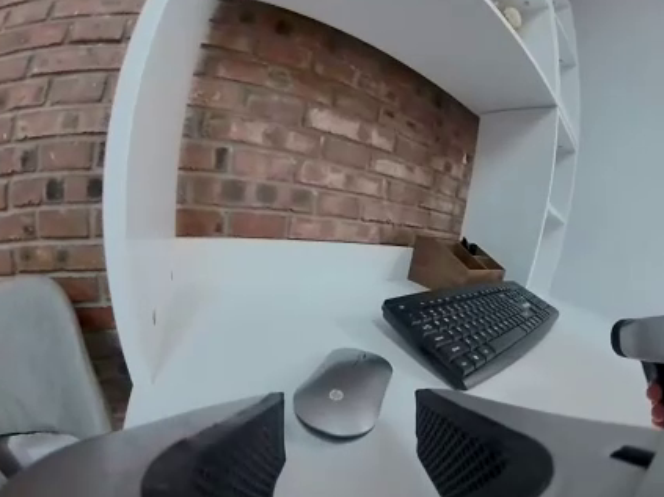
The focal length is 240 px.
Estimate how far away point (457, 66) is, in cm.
38.2
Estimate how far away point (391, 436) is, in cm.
15.0
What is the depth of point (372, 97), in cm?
47.6
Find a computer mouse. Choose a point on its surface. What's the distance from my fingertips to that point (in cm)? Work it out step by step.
Where the fingertips would meet: at (367, 386), depth ≈ 11.0 cm
Computer mouse: at (338, 402), depth ≈ 15.2 cm
Ahead = object depth − fingertip depth = 15.2 − 11.0 = 4.2 cm
Right of the fingertips ≈ -1.7 cm
Down from the fingertips ≈ 3.3 cm
Distance = √(ahead² + right² + down²) = √(4.2² + (-1.7)² + 3.3²) = 5.6 cm
